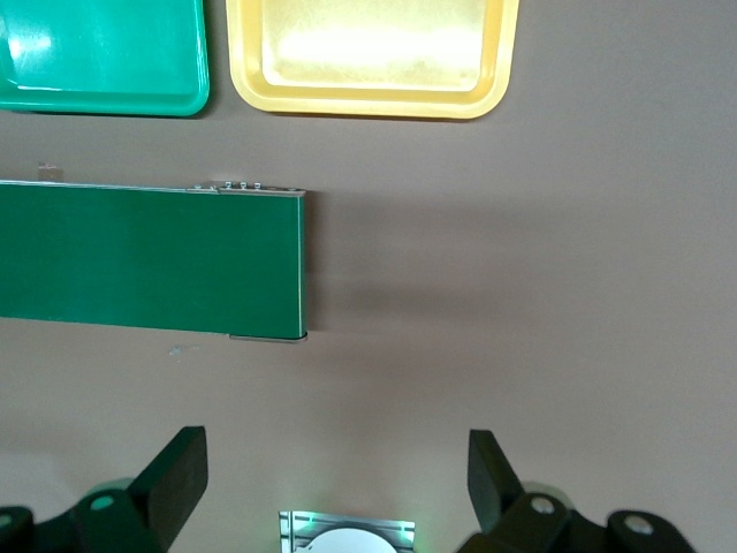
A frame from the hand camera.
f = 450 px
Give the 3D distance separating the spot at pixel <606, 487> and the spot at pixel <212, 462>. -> 53.9 centimetres
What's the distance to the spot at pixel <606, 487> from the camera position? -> 58.6 centimetres
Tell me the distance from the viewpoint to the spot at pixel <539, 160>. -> 45.7 centimetres
